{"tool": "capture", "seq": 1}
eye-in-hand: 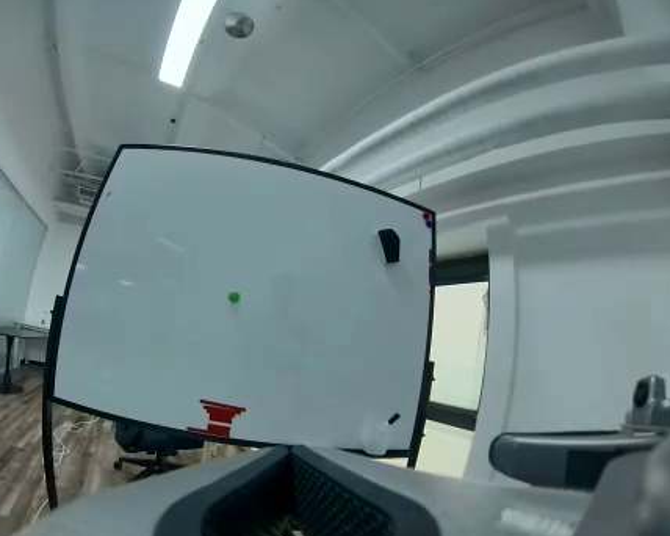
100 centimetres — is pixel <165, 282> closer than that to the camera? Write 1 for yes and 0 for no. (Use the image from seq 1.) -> 1
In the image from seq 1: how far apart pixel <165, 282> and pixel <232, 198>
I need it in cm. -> 32.7 centimetres
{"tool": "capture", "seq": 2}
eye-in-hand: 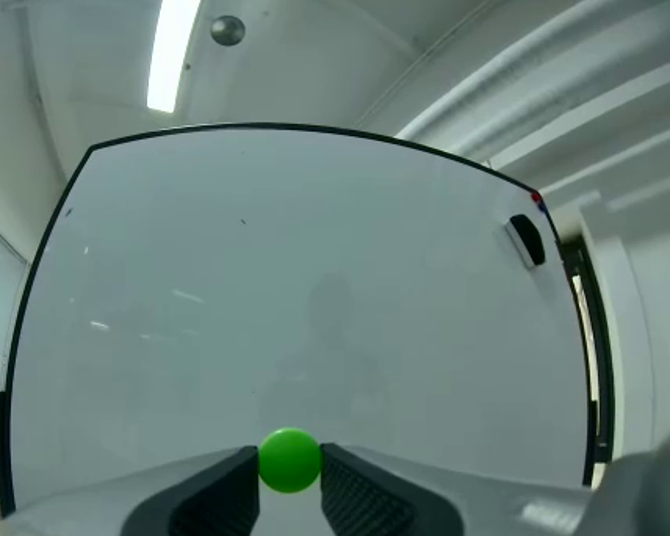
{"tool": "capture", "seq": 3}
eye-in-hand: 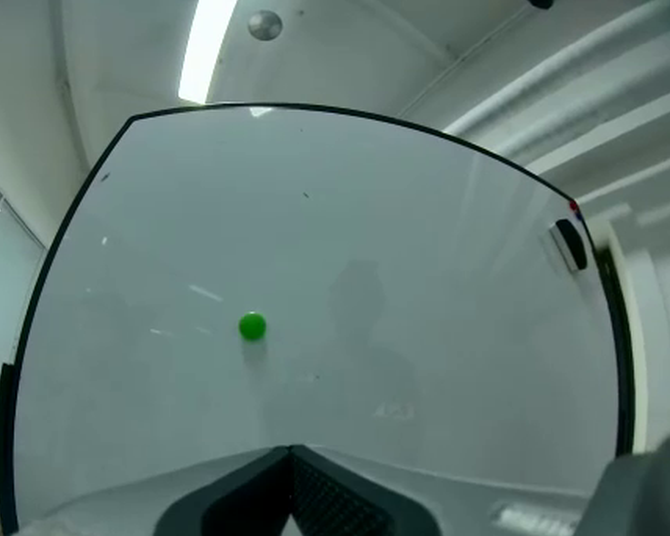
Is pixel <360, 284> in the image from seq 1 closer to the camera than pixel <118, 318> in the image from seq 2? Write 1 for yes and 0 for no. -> 0
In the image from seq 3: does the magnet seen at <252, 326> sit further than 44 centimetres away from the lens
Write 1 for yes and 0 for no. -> 0
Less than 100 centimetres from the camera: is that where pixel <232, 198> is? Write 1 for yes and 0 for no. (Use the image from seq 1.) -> 1
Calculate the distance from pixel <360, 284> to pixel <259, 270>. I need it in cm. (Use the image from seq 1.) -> 31.3 centimetres
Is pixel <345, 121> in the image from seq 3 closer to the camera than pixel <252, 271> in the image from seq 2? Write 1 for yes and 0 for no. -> 0
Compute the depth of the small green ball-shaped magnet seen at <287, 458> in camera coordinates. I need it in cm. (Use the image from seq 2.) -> 8.2 centimetres
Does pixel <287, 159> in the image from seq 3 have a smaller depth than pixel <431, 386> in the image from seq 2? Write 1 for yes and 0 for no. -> 0
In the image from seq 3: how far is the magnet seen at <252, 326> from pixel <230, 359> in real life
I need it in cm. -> 4.3 centimetres
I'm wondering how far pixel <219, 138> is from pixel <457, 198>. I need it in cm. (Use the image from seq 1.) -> 221.9 centimetres
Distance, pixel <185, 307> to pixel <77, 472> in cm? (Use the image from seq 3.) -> 25.6 centimetres
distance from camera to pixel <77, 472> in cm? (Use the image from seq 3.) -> 10.1 centimetres
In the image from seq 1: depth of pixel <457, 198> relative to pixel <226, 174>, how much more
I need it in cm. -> 38.7 centimetres
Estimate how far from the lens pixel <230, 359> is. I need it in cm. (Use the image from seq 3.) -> 21.6 centimetres
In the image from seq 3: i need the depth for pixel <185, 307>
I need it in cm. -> 23.0 centimetres
